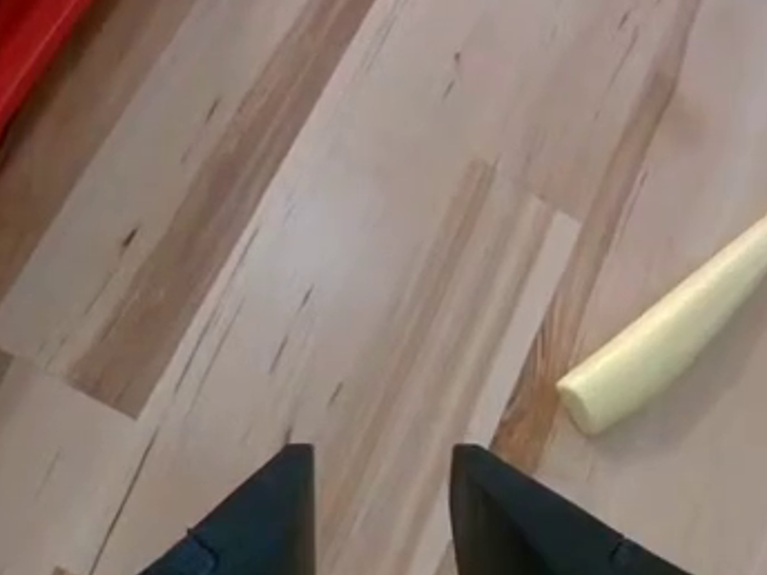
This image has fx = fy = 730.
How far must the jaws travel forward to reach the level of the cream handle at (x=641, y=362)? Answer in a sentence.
The axial distance from the jaws to the cream handle at (x=641, y=362) is 0.092 m.
